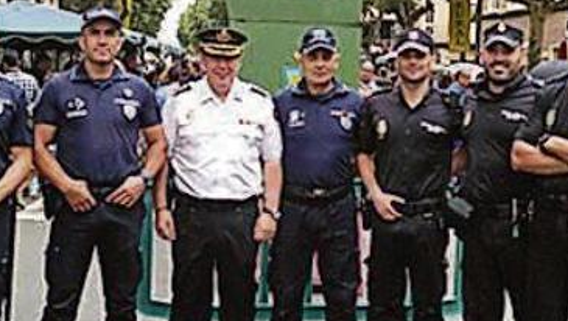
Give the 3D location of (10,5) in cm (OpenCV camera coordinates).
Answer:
(-427, -241, 1780)

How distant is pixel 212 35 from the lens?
5.81 m

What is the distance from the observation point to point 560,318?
5.01m

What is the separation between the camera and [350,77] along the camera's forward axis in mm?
10497

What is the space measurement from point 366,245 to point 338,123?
0.97 meters

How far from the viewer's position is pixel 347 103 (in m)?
5.86

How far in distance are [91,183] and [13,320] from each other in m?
2.37

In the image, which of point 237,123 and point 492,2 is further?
point 492,2

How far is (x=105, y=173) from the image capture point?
17.9ft

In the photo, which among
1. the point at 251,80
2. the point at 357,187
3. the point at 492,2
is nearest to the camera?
the point at 357,187

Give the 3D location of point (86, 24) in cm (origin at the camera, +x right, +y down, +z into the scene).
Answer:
(-95, -65, 549)

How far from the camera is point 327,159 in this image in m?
5.78

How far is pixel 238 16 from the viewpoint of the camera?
10.6 meters

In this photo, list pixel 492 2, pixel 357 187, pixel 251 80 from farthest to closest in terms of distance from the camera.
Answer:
1. pixel 492 2
2. pixel 251 80
3. pixel 357 187

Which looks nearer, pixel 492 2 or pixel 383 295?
pixel 383 295

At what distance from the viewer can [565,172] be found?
4857 millimetres

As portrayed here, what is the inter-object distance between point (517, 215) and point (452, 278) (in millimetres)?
1752

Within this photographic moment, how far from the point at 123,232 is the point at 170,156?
47cm

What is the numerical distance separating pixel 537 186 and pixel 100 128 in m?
2.01

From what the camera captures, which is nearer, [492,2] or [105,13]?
[105,13]

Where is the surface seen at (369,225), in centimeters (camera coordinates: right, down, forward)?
(42, 32, 582)

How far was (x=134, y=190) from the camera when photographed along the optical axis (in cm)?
545

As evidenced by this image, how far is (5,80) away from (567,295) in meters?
2.70
